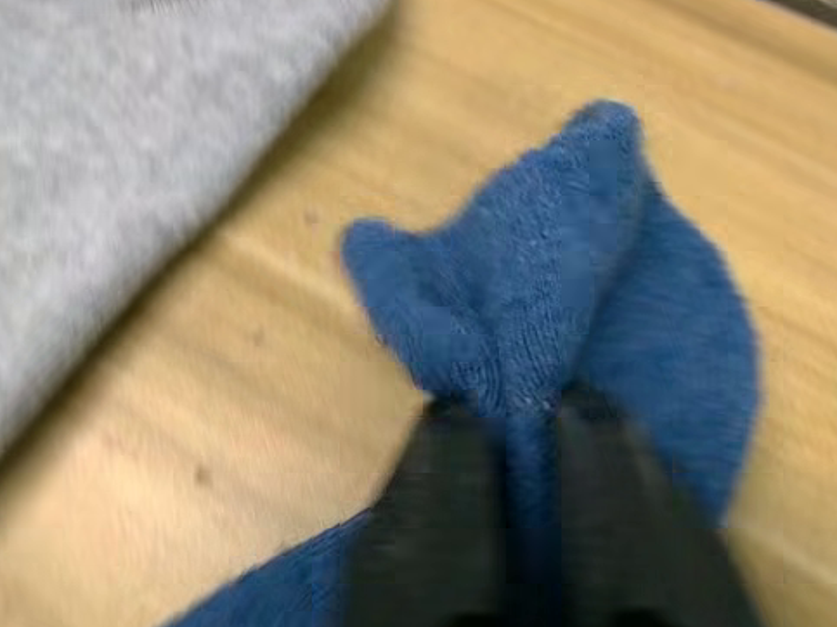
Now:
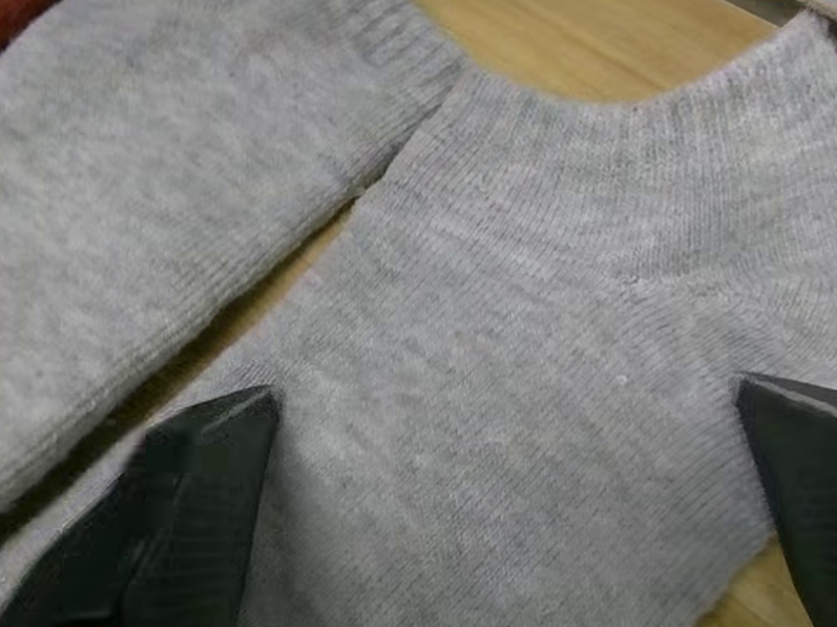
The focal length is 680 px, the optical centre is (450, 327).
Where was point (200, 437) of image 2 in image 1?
on the gripper
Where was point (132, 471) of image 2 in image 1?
on the gripper
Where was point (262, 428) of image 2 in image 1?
on the gripper
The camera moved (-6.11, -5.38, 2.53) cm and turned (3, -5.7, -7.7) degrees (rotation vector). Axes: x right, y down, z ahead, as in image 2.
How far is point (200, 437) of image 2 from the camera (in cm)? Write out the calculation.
Same point in image 1: it moves with the camera, so can't triangulate
Depth by eye ≈ 7.5 cm
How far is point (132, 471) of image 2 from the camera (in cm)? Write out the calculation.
Same point in image 1: it moves with the camera, so can't triangulate
Depth by eye ≈ 7.2 cm
